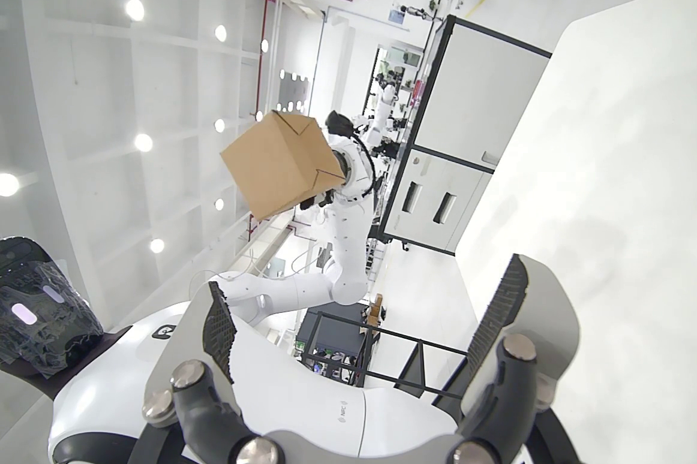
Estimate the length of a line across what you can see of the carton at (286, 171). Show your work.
Physical span ≈ 8.3 cm
Opposite edges: (256, 123), (305, 200)
Span in the image = √((305 − 256)² + (200 − 123)²) = 91 px
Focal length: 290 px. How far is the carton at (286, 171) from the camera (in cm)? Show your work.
Distance = focal length × physical span ÷ span in the image = 290 × 8.3 ÷ 91 = 26.5 cm
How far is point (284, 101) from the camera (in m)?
5.94
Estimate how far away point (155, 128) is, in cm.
404.0
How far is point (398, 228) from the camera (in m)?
1.18
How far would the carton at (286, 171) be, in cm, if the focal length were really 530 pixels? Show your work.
Distance = focal length × physical span ÷ span in the image = 530 × 8.3 ÷ 91 = 48.3 cm
